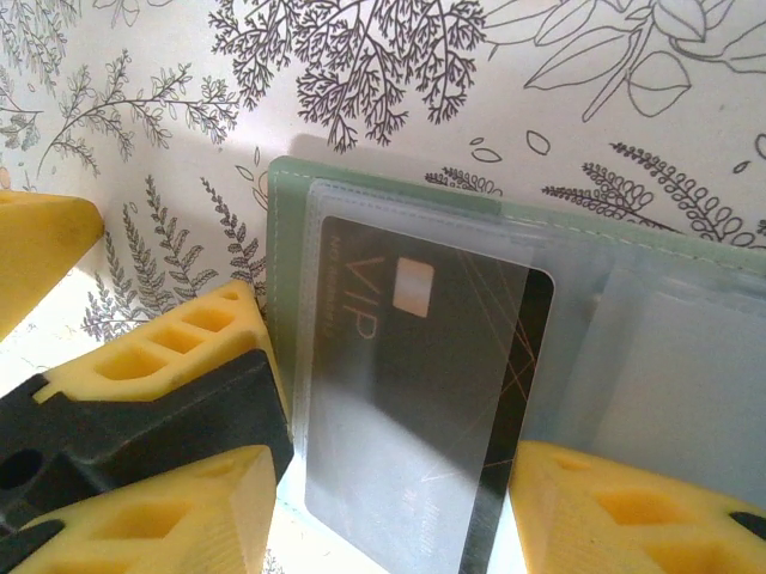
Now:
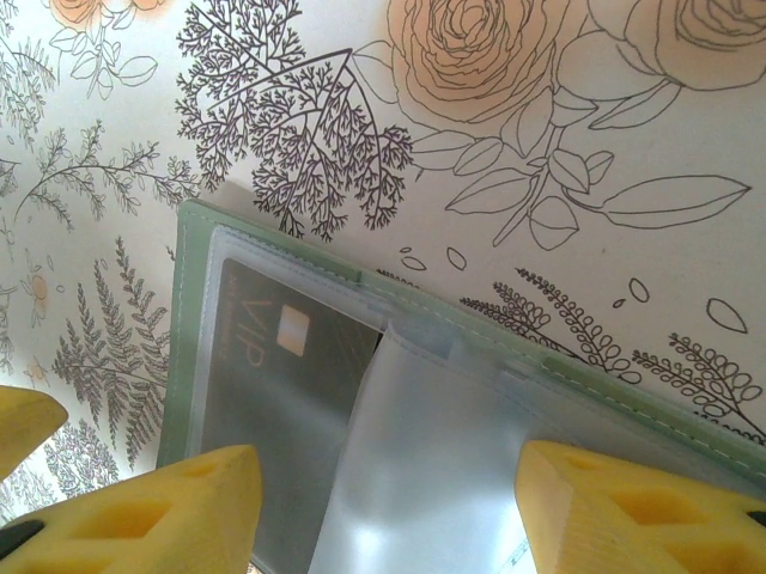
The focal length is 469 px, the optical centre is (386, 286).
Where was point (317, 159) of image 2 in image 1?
[372, 53]
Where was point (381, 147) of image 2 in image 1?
[447, 27]
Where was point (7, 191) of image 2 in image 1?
[29, 144]
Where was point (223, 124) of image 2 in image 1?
[263, 32]
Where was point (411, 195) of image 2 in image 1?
[483, 77]
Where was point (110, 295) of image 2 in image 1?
[141, 240]
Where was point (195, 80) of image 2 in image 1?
out of view
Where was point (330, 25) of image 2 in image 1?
out of view
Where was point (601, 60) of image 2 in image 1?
out of view
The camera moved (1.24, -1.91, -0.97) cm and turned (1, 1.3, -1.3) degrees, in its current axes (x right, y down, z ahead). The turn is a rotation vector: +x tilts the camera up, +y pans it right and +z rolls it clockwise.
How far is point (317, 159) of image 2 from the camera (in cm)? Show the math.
Match in image 1: (372, 53)
Lens distortion: small
With the camera's turn undone = (372, 53) rotated by (-1, -1.3, 1.3) degrees = (367, 63)
Parallax in y = 63 − 159 = -96 px
Pixels from centre = 63 − 286 = -223 px
Depth = (focal length × move down − pixels from centre × move ahead) ÷ parallax = (469 × (-1.91) − (-223) × (-0.97)) ÷ (-96) = (-895.79 − 216.31) ÷ (-96) = -1112.1 ÷ (-96) = 11.6 cm
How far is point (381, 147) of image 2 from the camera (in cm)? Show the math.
Match in image 1: (447, 27)
Lens distortion: small
With the camera's turn undone = (447, 27) rotated by (-1, -1.3, 1.3) degrees = (441, 40)
Parallax in y = 40 − 147 = -107 px
Pixels from centre = 40 − 286 = -246 px
Depth = (focal length × move down − pixels from centre × move ahead) ÷ parallax = (469 × (-1.91) − (-246) × (-0.97)) ÷ (-107) = (-895.79 − 238.62) ÷ (-107) = -1134.41 ÷ (-107) = 10.6 cm
